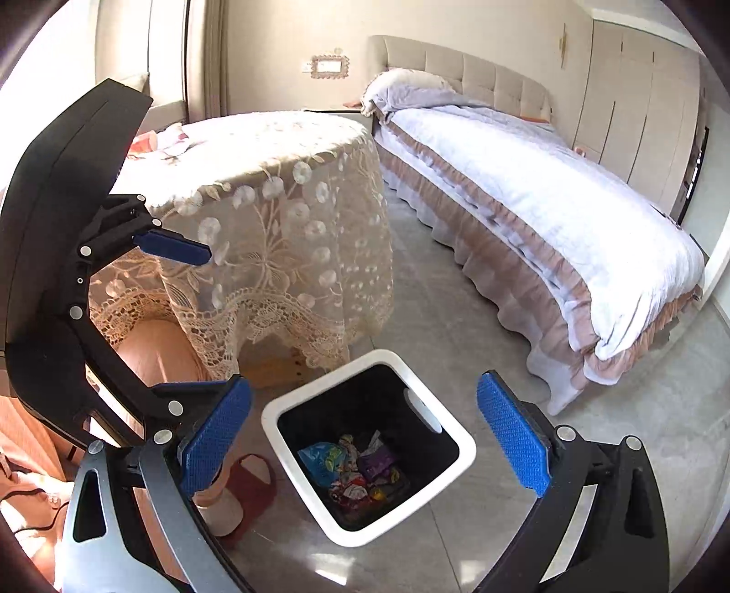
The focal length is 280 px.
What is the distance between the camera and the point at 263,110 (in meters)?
1.610

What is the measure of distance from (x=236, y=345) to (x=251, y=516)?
0.408 metres

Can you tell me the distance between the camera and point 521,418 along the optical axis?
7.5 centimetres

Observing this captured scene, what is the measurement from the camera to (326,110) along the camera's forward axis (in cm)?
156.8

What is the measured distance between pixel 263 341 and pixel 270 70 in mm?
2004

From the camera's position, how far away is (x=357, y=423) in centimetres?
49.8

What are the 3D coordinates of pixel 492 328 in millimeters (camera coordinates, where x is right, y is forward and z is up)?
(407, 823, -93)

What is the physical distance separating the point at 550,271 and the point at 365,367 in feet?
1.643

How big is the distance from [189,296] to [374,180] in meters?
0.326

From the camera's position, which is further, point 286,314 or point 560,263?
point 560,263

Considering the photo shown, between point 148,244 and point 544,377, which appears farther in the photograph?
point 544,377

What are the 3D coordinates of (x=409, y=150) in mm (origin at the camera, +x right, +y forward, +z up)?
(220, 1227, 727)

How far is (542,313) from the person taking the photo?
0.631 metres

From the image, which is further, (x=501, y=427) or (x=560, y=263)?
(x=560, y=263)

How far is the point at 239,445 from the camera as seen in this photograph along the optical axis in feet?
1.671

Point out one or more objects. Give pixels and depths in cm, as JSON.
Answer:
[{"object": "dark red slipper", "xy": [256, 479], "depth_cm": 45.5}]

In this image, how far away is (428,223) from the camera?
1214mm

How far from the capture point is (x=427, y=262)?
3.478ft
